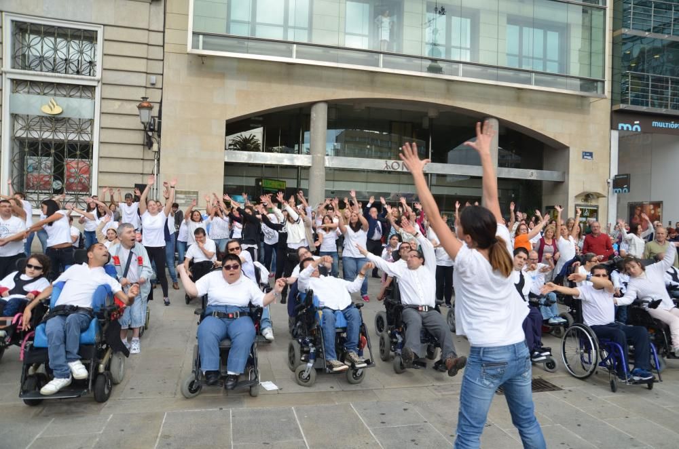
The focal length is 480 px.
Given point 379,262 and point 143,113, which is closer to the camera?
point 379,262

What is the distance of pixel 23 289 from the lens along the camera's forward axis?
568cm

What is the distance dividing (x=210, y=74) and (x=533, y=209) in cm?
1497

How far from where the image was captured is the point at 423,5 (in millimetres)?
17781

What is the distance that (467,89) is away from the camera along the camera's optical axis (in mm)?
18656

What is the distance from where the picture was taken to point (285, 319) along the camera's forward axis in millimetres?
8328

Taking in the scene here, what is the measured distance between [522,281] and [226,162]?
14.0m

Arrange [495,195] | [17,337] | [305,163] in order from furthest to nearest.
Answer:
[305,163]
[17,337]
[495,195]

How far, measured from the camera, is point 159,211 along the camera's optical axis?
356 inches

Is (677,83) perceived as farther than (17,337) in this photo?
Yes

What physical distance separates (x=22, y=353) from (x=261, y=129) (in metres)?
15.4

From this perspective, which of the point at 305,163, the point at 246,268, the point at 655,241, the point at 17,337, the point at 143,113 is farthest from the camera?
the point at 305,163

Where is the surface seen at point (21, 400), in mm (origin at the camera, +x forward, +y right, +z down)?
(4652, -3066, 1698)

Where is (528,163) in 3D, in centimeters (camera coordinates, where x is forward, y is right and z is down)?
(2223, 871, -280)

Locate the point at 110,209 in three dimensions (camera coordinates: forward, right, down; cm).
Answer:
(1155, -548, -37)

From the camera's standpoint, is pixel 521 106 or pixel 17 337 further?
pixel 521 106

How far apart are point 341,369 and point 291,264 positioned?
520cm

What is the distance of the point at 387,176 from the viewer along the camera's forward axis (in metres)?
20.2

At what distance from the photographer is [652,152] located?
22781 millimetres

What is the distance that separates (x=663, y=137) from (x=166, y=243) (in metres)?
22.6

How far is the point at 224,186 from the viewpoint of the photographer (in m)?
18.3

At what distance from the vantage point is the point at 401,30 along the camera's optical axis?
17.6 m

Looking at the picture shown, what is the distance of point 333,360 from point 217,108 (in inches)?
518
